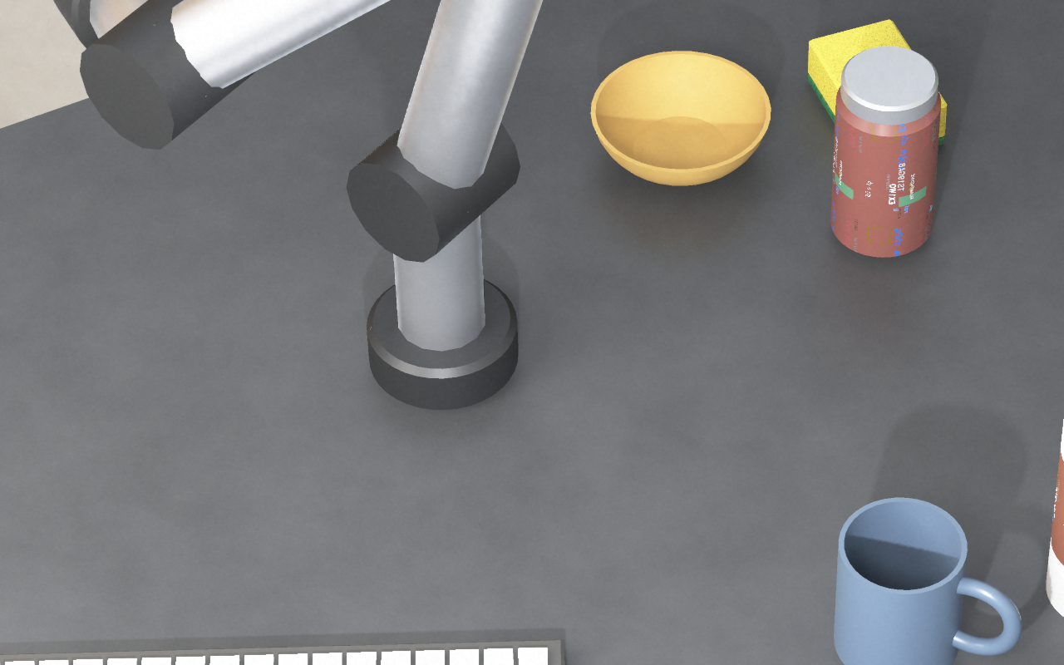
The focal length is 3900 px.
Operator: How far from the camera would you say the mug at column 909, row 588 is?
A: 13.73 m
B: 7.46 m
C: 4.05 m
D: 2.20 m
Robot: D: 2.20 m
Operator: Can you tell how far the jar at column 885, row 152 is from the camera?
A: 2.33 m
B: 1.65 m
Robot: A: 2.33 m
Operator: Is the spot at pixel column 743, row 60 nearer than 3 m to the camera or not?
A: Yes
B: No
Robot: A: Yes
Operator: Camera distance of the spot at pixel column 1038, row 347?
A: 1.55 m
B: 1.03 m
C: 2.34 m
Robot: C: 2.34 m
Operator: At what distance from the camera does the bowl at column 681, row 116 appear?
A: 0.80 m
B: 1.41 m
C: 2.48 m
Robot: C: 2.48 m
Operator: Guess how far the spot at pixel column 697, row 113 is from the lens.
A: 2.48 m
B: 4.40 m
C: 7.80 m
D: 1.40 m
Robot: A: 2.48 m
Operator: Please tell me the depth of the spot at pixel column 896, row 152 as seen from the camera.
A: 2.33 m
B: 4.99 m
C: 1.08 m
Robot: A: 2.33 m
